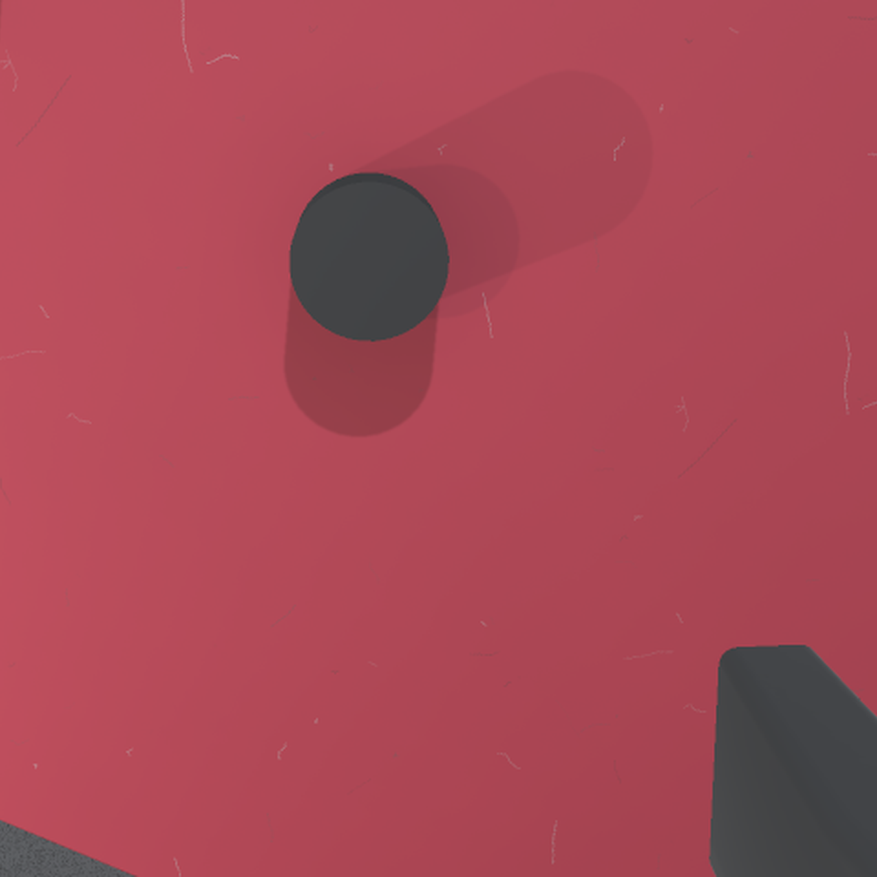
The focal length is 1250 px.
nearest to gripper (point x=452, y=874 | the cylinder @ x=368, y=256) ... the cylinder @ x=368, y=256
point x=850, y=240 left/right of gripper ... right
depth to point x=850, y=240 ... 42.1 cm
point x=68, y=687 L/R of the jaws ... left
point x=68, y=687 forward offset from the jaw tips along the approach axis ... 32.3 cm
